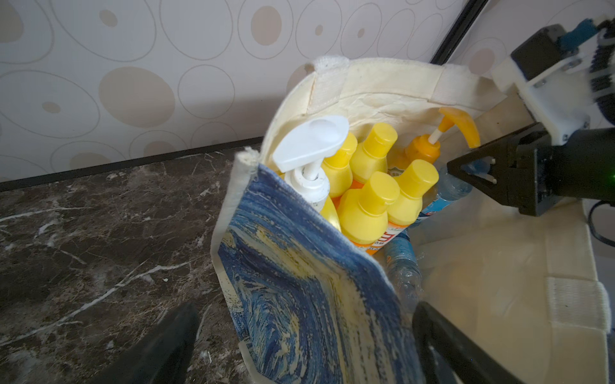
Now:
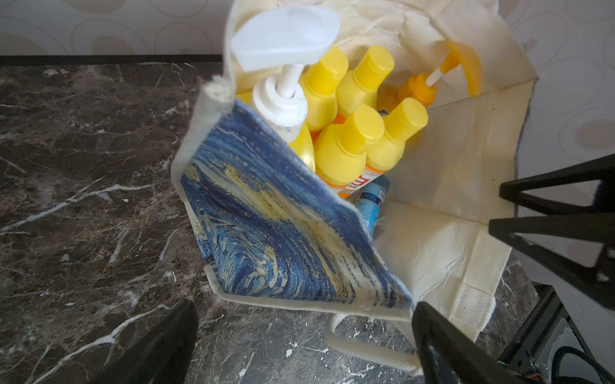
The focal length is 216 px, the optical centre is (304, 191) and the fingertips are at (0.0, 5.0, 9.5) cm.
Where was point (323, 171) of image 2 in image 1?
[349, 232]
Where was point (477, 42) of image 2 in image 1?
[466, 101]
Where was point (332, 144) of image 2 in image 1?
[354, 208]
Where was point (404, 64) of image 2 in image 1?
[406, 131]
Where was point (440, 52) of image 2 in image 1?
[436, 115]
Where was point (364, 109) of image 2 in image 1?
[378, 175]
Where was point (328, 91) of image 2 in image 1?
[343, 163]
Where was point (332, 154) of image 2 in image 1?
[356, 216]
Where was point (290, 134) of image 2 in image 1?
[317, 207]
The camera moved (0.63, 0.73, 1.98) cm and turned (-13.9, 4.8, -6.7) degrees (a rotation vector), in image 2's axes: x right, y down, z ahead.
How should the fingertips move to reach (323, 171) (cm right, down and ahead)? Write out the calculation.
Same point in image 1: (349, 232)
Lens distortion: small, but non-square pixels can throw off triangulation
Depth by eye ≈ 18.4 cm
Right of the camera = (x − centre x) × depth ÷ focal length = (323 − 304) × 18.4 ÷ 216 = 1.6 cm
Down from the camera = (y − centre y) × depth ÷ focal length = (171 − 191) × 18.4 ÷ 216 = -1.7 cm
From the fingertips = (right, down, depth) − fingertips = (1.6, -1.7, 18.4) − (0.0, 5.0, 9.5) = (1.6, -6.7, 8.9) cm
Between the fingers? no
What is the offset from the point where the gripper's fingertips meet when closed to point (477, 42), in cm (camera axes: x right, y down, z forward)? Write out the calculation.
Same point in image 1: (466, 101)
Lens distortion: small, but non-square pixels can throw off triangulation
Depth by eye ≈ 20.2 cm
Right of the camera ≈ 16.3 cm
Down from the camera ≈ -13.1 cm
From the fingertips = (right, down, depth) − fingertips = (16.3, -13.1, 20.2) − (0.0, 5.0, 9.5) = (16.3, -18.1, 10.7) cm
Between the fingers? no
